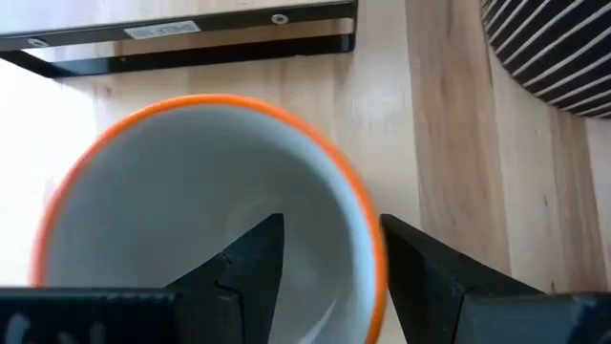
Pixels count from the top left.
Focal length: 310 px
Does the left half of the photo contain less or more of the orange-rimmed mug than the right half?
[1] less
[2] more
2

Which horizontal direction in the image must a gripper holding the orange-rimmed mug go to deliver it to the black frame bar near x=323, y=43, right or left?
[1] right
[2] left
1

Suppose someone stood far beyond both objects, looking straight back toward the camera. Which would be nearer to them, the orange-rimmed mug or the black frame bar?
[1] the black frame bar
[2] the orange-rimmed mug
1

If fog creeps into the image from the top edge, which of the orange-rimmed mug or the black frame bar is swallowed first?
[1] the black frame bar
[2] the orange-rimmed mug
1

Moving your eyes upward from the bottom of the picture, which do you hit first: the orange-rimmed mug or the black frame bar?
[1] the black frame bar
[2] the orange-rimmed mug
2

